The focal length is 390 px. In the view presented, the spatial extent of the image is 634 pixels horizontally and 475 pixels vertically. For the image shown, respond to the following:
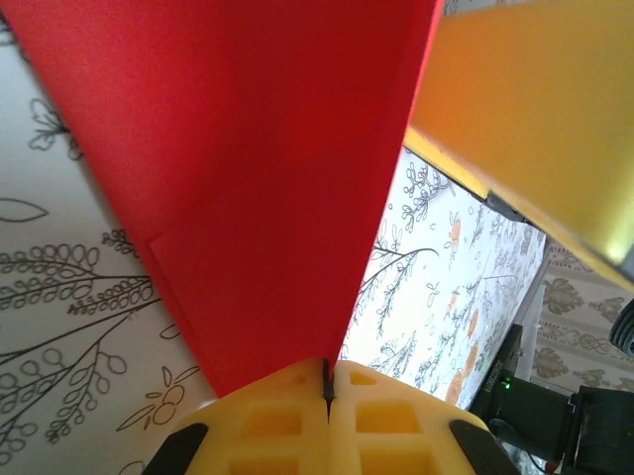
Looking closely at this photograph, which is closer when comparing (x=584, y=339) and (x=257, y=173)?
(x=257, y=173)

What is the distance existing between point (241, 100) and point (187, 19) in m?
0.02

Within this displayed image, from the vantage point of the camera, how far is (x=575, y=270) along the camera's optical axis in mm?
582

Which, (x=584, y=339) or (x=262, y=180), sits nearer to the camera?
(x=262, y=180)

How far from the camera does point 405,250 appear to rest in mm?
166

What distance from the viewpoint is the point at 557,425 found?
1.083 ft

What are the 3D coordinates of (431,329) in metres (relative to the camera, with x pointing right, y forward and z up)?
(0.062, 0.214, -0.050)

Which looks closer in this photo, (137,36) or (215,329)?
(137,36)

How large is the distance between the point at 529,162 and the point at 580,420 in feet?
1.22

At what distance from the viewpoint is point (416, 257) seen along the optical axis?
0.18m

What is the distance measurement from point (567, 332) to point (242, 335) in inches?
27.58

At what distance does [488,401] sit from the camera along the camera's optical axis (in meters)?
0.36

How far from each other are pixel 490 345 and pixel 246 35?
36.5 cm

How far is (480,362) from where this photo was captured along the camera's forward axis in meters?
0.34

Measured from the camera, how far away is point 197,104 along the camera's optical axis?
0.07 metres

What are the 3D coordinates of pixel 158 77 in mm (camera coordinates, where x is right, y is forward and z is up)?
(-28, 65, 27)

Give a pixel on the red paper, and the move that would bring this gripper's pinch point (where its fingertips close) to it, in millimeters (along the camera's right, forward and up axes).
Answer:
(249, 178), offset (-17, -13, 47)

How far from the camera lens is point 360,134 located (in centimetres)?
7.0
